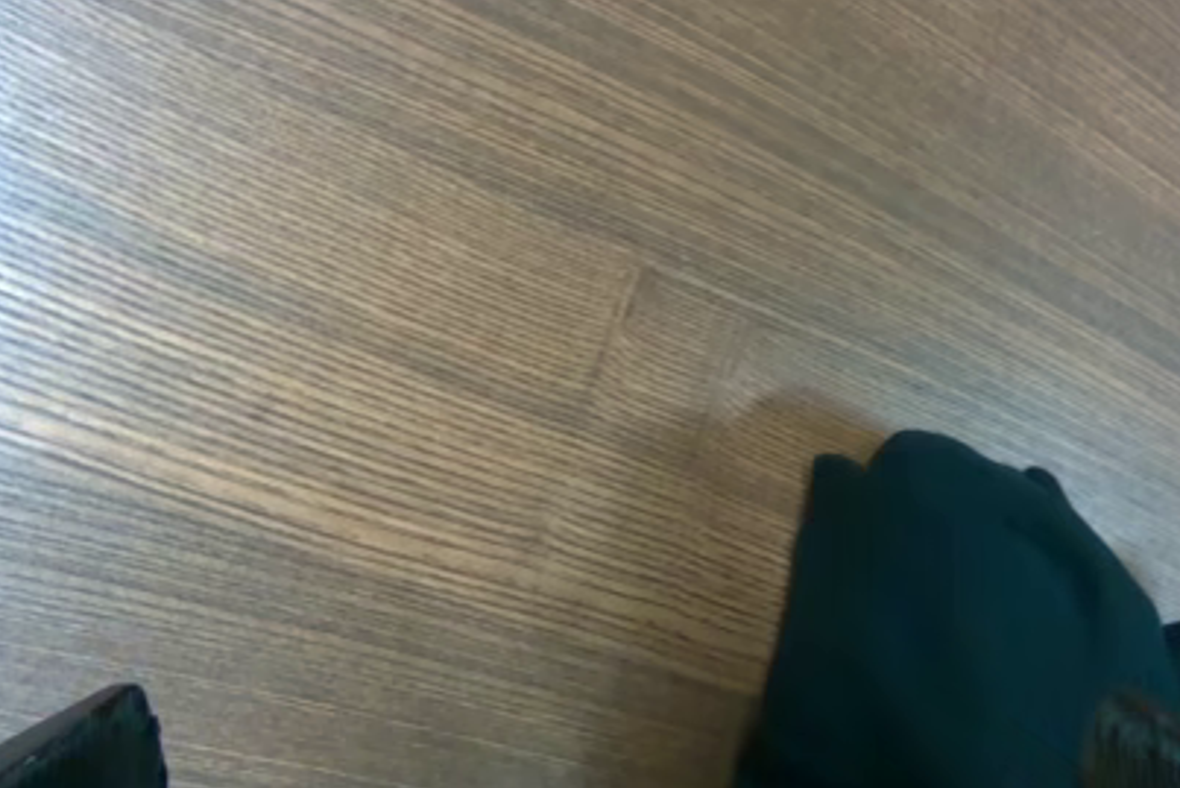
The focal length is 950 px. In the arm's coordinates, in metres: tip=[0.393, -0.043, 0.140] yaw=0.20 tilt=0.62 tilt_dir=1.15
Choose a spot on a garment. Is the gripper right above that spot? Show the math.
Garment: at (967, 616)
Going straight down, the gripper lands at: (387, 550)
Error right in the image ~ 0.139 m
Error up in the image ~ -0.017 m
Image right, in the arm's axes = (cos(yaw), sin(yaw)) = (cos(0.20), sin(0.20)) = (0.980, 0.199)
Image up, in the arm's axes = (-sin(yaw), cos(yaw)) = (-0.199, 0.980)
Move = error right * image right + error up * image up = 0.139 * (0.980, 0.199) + (-0.017) * (-0.199, 0.980) = (0.140, 0.011) m
Target = tip + move = (0.393, -0.043) + (0.140, 0.011) = (0.533, -0.032) m
Distance to move = sqrt(0.140**2 + 0.011**2) = 0.140 m
Lined up (within 0.02 m)? 0.140 >= 0.02, so no
